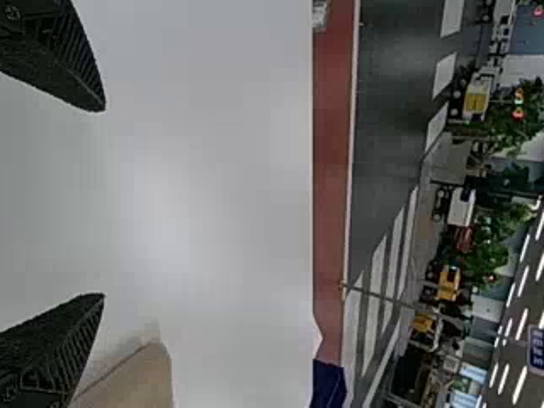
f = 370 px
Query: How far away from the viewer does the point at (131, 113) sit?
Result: 0.294 m
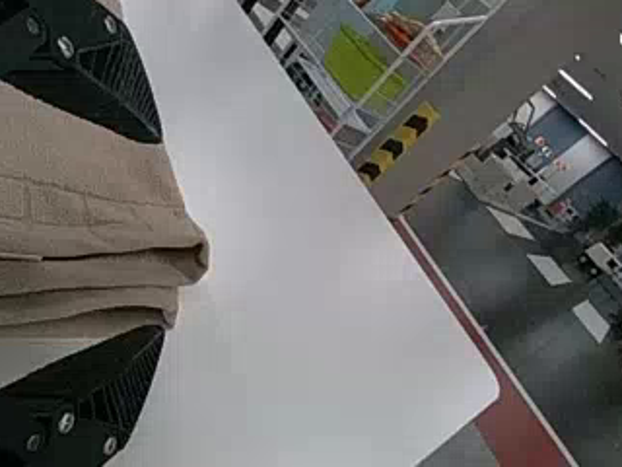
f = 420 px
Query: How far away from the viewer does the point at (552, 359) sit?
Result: 3.632 m
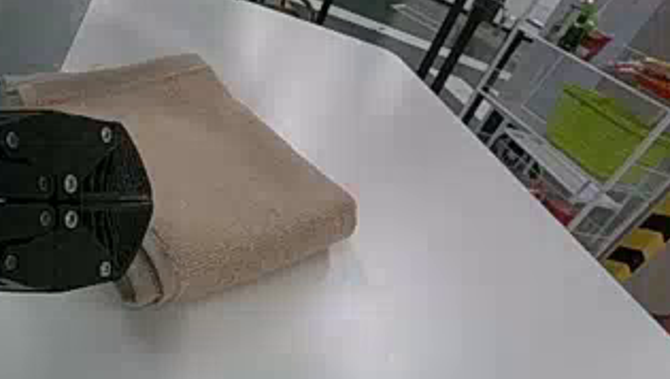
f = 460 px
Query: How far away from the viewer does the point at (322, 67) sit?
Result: 0.732 m
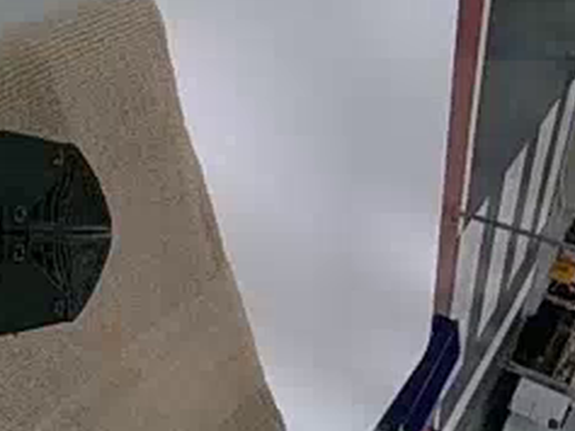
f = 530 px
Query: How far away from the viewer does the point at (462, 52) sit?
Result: 2.873 m
